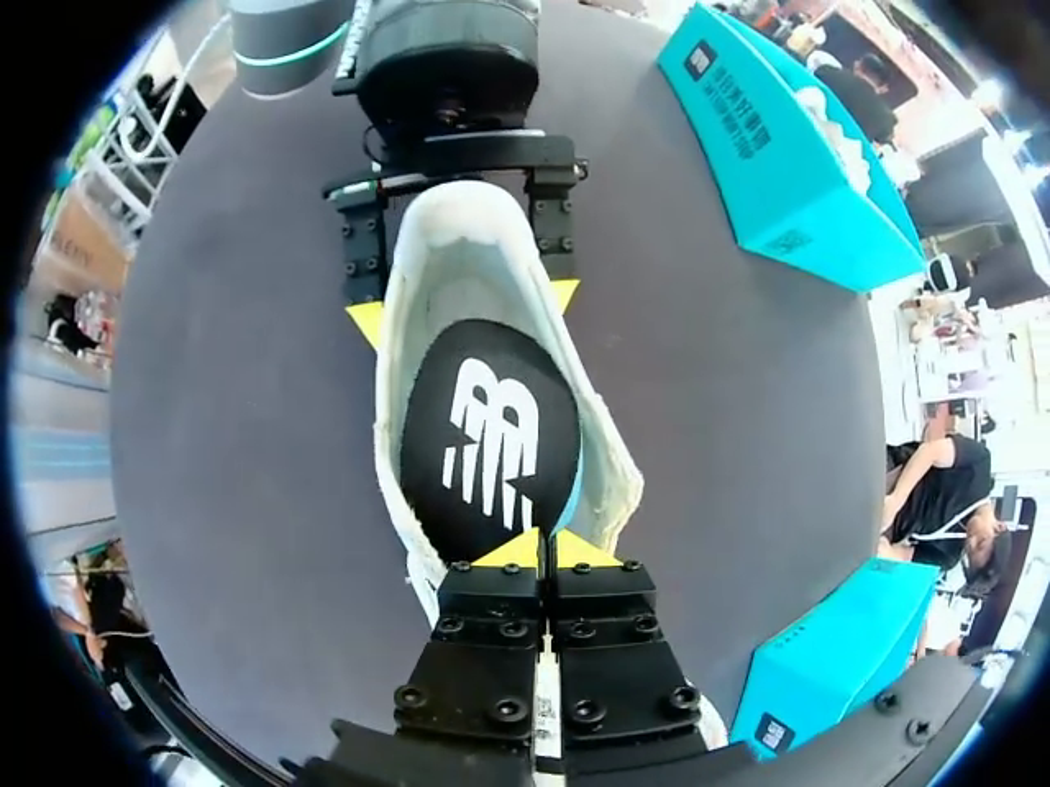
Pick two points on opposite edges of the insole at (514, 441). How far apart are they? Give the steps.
Actual size ≈ 6.5 cm
Opposite edges: (402, 441), (579, 441)
Size in the image = 579 − 402 = 177 px
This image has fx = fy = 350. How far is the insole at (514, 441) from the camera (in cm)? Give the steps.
Distance = focal length × actual size / size in the image = 350 × 6.5 / 177 = 12.9 cm
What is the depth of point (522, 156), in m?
0.13
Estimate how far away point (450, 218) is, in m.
0.10
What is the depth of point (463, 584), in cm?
7.7
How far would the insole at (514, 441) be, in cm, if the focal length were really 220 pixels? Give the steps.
Distance = focal length × actual size / size in the image = 220 × 6.5 / 177 = 8.1 cm
